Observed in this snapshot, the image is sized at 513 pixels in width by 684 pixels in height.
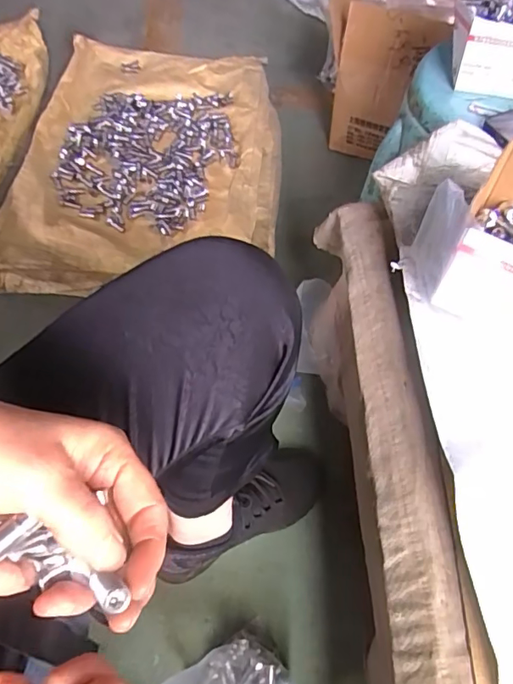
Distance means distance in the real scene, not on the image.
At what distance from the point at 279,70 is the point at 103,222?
72.9cm

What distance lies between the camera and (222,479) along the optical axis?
457 millimetres

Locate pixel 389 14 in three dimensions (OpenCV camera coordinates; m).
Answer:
(0.231, -0.553, 0.893)

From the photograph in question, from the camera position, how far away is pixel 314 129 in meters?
1.209

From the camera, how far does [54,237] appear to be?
3.259 feet

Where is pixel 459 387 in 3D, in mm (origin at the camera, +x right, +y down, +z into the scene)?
(162, 37, 385)

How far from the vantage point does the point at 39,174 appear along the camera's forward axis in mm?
1093

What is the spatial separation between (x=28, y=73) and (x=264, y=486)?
47.71 inches

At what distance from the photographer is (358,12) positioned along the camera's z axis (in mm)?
904

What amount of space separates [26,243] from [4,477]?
2.855ft

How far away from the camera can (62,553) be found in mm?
224

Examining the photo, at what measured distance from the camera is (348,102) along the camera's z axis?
3.364 ft

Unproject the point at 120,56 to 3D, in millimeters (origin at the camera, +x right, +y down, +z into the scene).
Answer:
(-332, -707, 1364)

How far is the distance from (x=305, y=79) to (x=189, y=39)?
1.386ft

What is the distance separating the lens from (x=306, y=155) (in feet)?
3.894

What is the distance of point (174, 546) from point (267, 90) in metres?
1.105

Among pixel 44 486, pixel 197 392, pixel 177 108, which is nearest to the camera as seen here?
pixel 44 486

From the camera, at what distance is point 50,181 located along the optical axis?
1.089 meters

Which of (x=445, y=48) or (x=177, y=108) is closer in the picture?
(x=445, y=48)

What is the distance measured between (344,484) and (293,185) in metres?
0.725

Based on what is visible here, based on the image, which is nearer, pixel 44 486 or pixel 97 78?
pixel 44 486

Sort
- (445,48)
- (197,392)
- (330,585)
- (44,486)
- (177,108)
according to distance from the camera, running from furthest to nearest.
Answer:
(177,108) → (445,48) → (330,585) → (197,392) → (44,486)

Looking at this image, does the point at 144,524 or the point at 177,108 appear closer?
the point at 144,524
